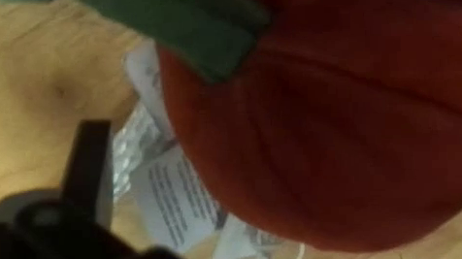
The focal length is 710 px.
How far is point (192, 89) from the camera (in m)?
0.147
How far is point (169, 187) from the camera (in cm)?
19.3
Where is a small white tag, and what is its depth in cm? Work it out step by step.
Location: (179, 210)
Endpoints: (144, 162), (199, 243)
Size in the image = √((199 − 144)² + (243 − 162)²) = 98 px
Real size ≈ 2.8 cm
Distance = focal length × real size / size in the image = 710 × 2.8 / 98 = 20.3 cm
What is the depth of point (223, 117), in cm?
14.3
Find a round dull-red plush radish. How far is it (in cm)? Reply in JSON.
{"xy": [359, 127], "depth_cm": 13.3}
